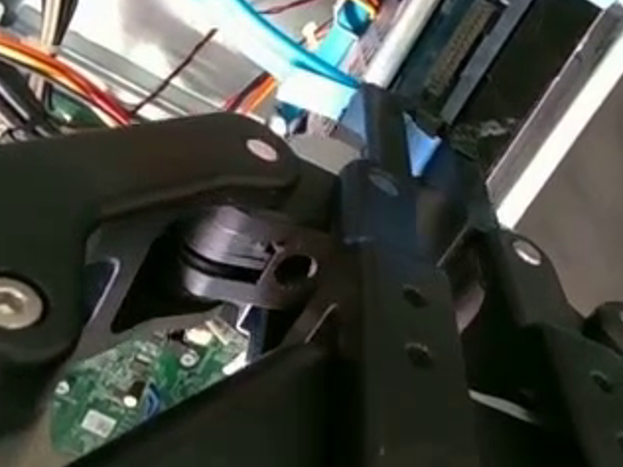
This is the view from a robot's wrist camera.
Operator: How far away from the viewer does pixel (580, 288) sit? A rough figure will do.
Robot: The camera is 25 cm from pixel (580, 288).
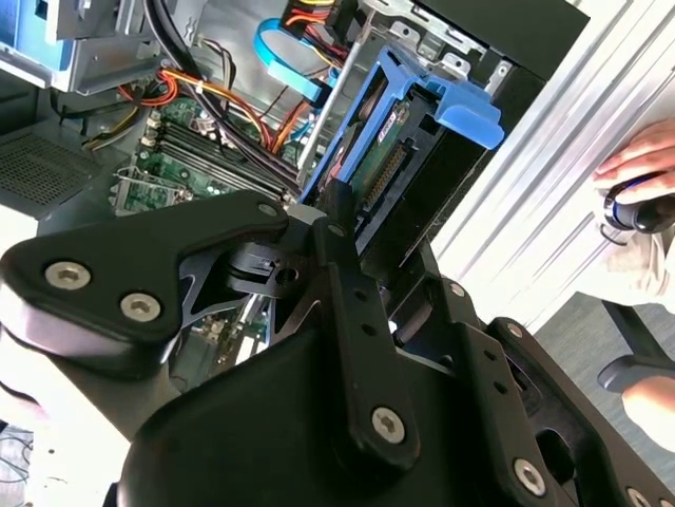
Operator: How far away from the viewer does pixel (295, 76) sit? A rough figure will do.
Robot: The camera is 22 cm from pixel (295, 76).
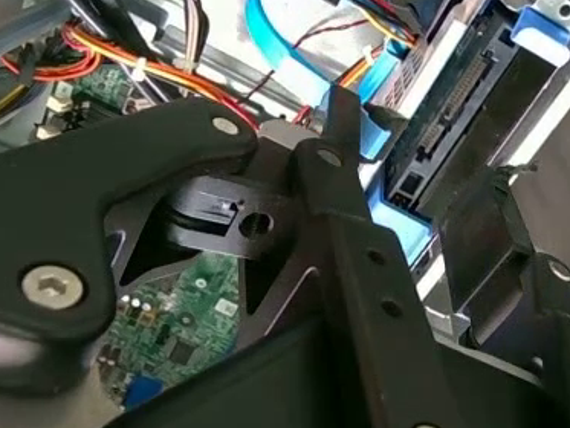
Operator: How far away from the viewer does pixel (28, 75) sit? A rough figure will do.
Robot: The camera is 30 cm from pixel (28, 75).
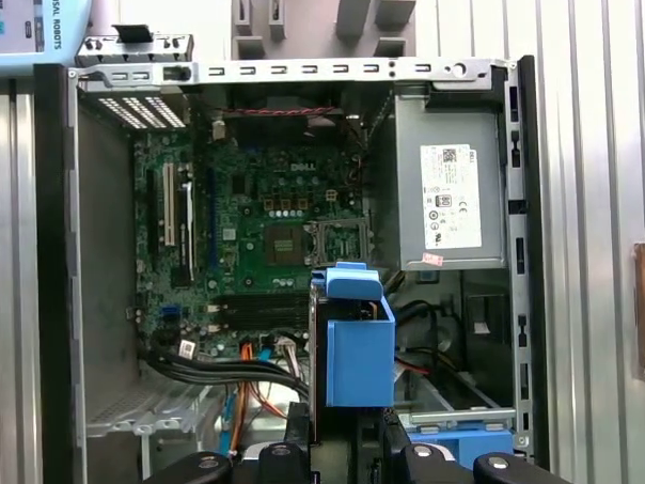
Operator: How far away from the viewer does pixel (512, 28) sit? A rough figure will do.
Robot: The camera is 48 cm from pixel (512, 28).
